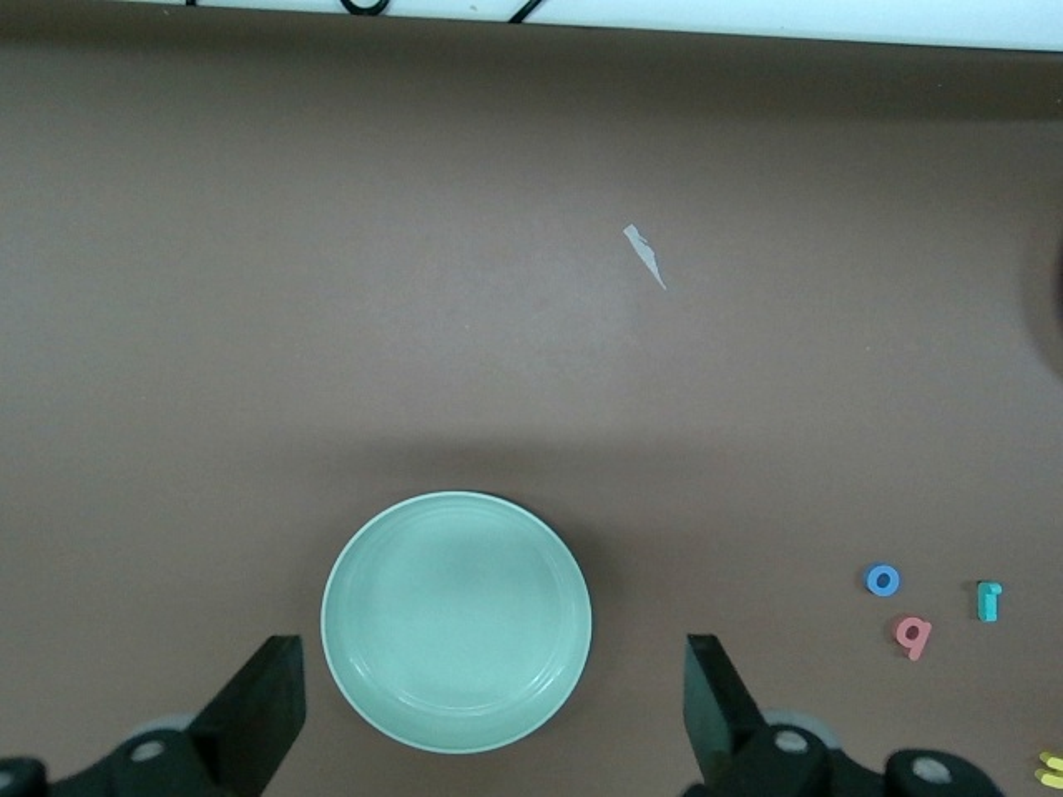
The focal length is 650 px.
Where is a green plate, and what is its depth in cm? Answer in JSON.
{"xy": [455, 606], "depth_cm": 49.1}
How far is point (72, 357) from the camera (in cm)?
48.2
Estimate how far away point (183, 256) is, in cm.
47.9
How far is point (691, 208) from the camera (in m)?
0.48
